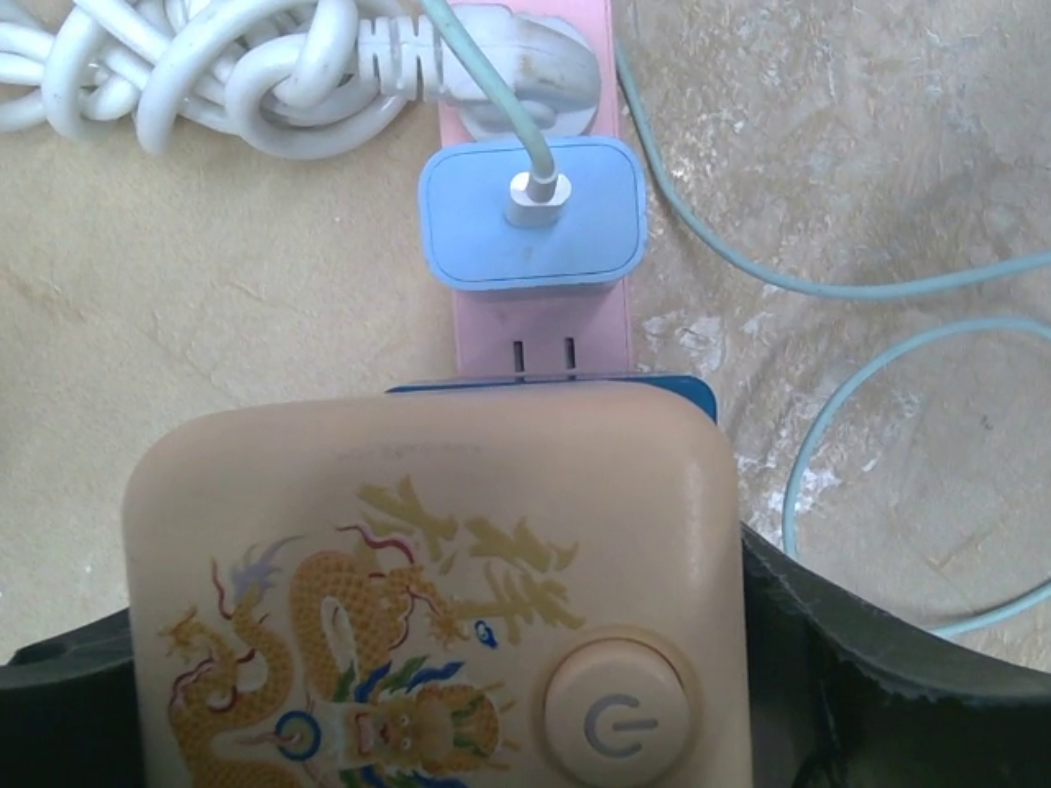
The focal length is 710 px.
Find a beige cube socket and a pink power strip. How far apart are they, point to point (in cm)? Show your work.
Beige cube socket: at (431, 558), depth ≈ 6.3 cm
Pink power strip: at (537, 337), depth ≈ 17.5 cm
Gap across the image ≈ 3.0 cm
Depth gap = 17.5 − 6.3 = 11.2 cm
Total distance = √(gap across the image² + depth gap²) = √(3.0² + 11.2²) = 11.6 cm
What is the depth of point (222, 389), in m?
0.204
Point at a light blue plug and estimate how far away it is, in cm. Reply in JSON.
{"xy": [529, 214], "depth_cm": 12.8}
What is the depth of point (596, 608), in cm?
6.3
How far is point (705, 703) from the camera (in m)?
0.064
